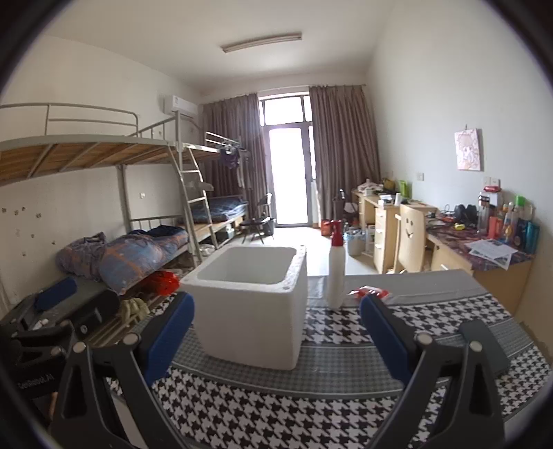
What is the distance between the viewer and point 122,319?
1.28 m

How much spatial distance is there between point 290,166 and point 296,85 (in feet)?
5.44

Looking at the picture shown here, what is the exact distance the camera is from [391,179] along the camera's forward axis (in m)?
2.84

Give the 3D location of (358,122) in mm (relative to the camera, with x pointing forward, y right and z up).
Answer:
(3262, 1489, 2051)

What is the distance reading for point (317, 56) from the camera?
2557mm

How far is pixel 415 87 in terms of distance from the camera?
1446mm

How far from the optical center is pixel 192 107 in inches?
128.10

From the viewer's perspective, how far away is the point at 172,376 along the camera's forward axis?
10.78 inches

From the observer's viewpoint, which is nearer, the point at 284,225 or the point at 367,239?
the point at 367,239

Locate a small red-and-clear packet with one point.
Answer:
(367, 289)

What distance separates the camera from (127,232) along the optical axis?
221.8 cm

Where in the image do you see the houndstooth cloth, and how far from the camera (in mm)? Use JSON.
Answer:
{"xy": [294, 408], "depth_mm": 223}

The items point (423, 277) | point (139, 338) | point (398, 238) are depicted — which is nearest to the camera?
point (139, 338)

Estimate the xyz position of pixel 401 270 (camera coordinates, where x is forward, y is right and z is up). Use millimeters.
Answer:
(1378, 928, -267)

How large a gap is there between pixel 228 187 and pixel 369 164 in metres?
2.71

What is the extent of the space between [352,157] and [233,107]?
2497mm

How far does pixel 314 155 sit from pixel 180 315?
12.957 ft

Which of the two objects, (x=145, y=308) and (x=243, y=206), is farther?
(x=243, y=206)

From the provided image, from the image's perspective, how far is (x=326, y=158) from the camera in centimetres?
356.7

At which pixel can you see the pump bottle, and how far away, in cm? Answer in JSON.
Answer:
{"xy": [336, 269], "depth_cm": 42.5}
